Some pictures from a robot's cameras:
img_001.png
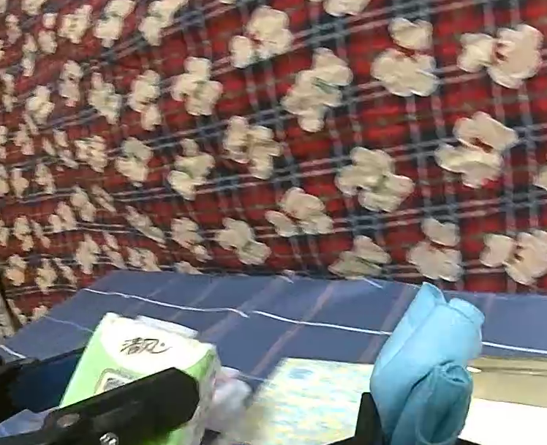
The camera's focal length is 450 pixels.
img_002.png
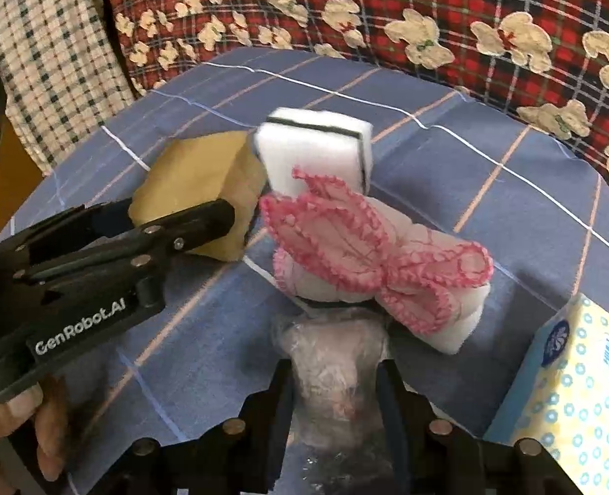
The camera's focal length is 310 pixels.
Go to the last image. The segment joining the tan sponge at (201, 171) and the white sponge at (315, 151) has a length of 6.0 centimeters.
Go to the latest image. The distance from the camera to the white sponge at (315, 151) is 13.7 centimeters.
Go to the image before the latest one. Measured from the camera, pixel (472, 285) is 44.7 centimeters away.
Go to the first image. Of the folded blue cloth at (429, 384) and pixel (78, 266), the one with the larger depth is pixel (78, 266).
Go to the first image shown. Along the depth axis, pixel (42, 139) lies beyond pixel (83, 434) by 64.8 centimeters.
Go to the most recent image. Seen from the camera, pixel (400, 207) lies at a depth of 18.4 centimeters.
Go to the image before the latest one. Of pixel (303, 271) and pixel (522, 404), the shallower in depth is pixel (522, 404).
